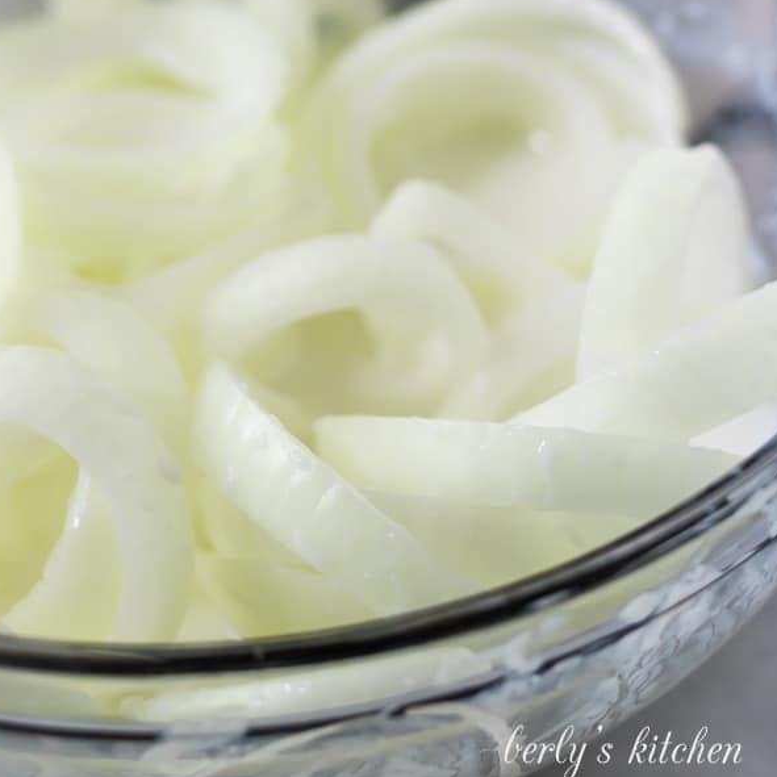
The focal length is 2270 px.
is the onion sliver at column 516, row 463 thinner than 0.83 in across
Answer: yes
